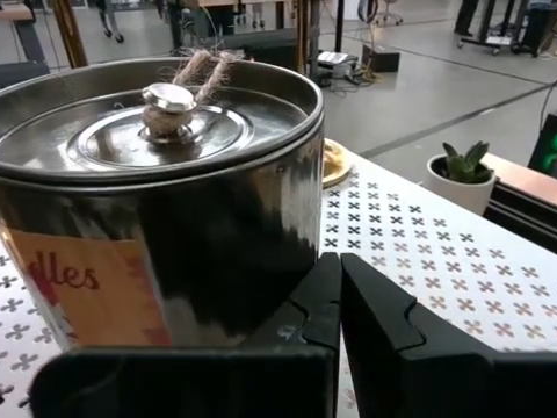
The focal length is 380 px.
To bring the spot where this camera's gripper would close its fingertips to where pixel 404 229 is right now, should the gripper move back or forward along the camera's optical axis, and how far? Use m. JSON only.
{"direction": "forward", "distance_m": 0.081}

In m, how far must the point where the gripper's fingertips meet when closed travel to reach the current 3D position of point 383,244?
0.080

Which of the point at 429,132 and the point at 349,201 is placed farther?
the point at 429,132

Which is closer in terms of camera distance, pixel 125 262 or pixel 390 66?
pixel 125 262

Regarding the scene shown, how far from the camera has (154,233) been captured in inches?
3.15

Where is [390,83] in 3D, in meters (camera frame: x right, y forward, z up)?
(1.136, 3.736, 1.273)

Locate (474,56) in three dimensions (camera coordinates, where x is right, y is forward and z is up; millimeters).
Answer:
(2366, 4376, 1846)

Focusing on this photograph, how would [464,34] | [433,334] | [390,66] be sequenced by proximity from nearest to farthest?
[433,334]
[390,66]
[464,34]

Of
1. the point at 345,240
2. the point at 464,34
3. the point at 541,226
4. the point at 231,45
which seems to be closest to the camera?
the point at 345,240

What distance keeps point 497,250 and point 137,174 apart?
16.7 cm

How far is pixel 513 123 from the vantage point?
2.800 meters

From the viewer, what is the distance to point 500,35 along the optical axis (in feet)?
13.970

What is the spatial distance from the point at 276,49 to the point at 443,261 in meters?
3.352

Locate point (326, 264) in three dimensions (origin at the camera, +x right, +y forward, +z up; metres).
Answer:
(0.012, 0.095, -0.014)

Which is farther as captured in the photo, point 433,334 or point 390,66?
point 390,66

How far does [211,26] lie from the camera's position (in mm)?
3050

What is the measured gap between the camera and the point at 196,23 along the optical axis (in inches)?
117.28

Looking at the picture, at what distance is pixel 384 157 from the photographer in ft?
8.013

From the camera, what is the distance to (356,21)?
4.457m

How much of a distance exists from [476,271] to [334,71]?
12.799 feet

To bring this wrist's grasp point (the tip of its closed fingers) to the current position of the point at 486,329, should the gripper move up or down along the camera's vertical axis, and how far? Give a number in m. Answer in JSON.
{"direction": "down", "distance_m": 0.025}

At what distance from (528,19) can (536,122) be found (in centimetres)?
202.0

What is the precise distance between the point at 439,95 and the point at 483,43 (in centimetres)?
171.3

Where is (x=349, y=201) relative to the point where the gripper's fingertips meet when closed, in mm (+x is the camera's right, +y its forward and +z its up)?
(24, 108, 24)

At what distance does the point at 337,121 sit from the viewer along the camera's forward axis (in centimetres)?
296.1

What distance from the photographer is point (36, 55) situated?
8.316 ft

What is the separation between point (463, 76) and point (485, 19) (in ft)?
3.375
